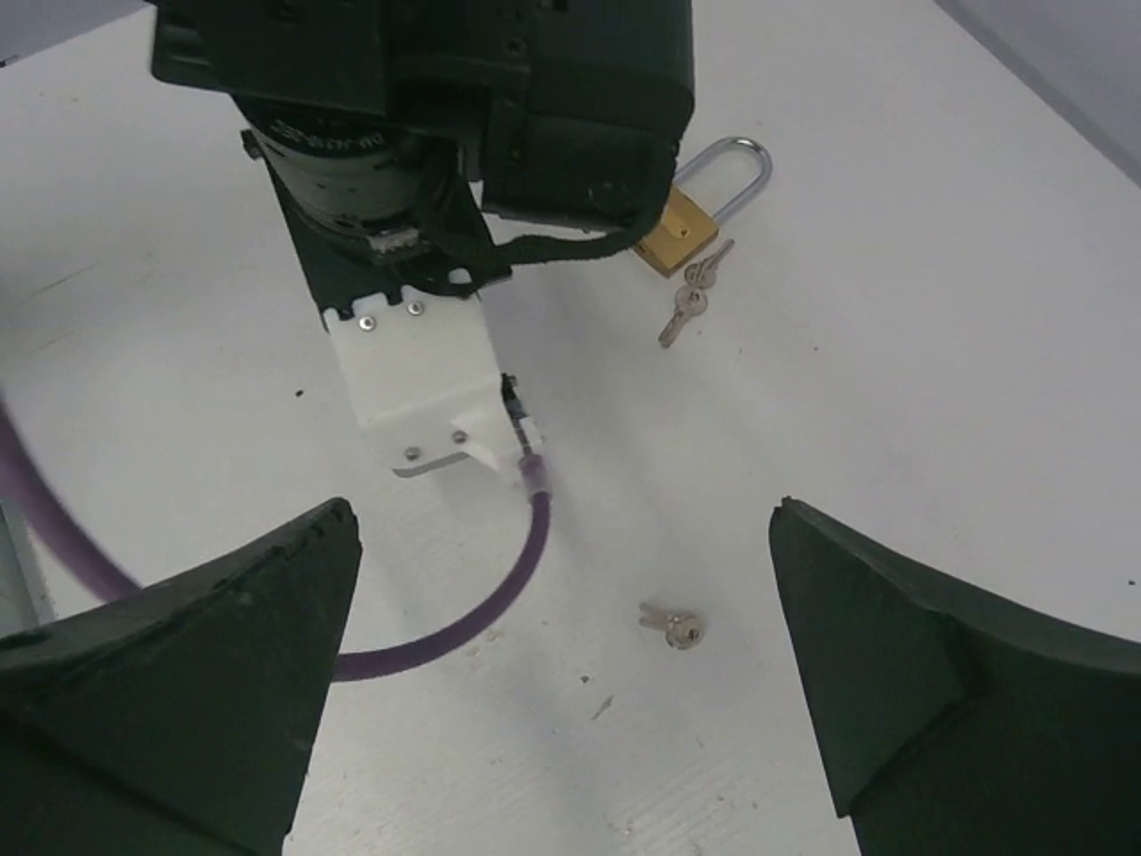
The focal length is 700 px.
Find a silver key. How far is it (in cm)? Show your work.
Location: (690, 302)
Edges: (664, 328), (702, 290)
Apparent size = sqrt((702 - 664)**2 + (328 - 290)**2) = 54 px
Real size ~ 3.4 cm
Depth = focal length * real size / apparent size = 700 * 3.4 / 54 = 44.1 cm
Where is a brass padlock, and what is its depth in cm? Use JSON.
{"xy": [687, 230], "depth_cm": 43.0}
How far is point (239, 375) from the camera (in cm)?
42.2
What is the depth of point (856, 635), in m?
0.107
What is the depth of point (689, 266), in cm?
43.6
